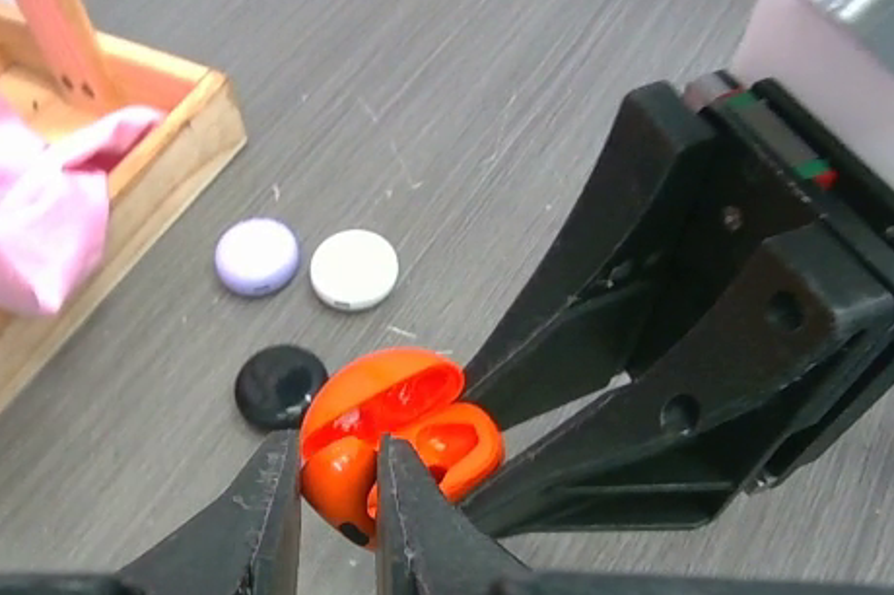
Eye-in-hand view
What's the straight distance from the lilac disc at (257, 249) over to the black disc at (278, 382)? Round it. Roughly 9 cm.
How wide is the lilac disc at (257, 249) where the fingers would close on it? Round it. Roughly 5 cm.
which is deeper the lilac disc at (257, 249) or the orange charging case The lilac disc.
